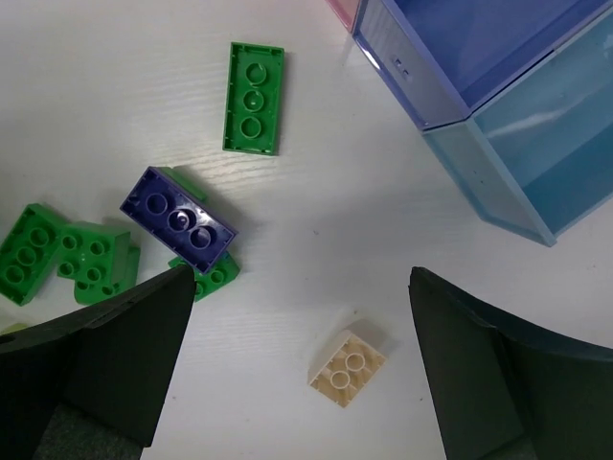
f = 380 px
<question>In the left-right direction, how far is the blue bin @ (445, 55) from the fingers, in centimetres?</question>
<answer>Right: 8.6 centimetres.</answer>
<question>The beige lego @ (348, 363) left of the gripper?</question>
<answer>No.</answer>
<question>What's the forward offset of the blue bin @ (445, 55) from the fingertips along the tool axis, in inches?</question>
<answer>5.9 inches.</answer>
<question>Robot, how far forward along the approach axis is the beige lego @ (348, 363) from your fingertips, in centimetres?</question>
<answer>1.0 centimetres.</answer>
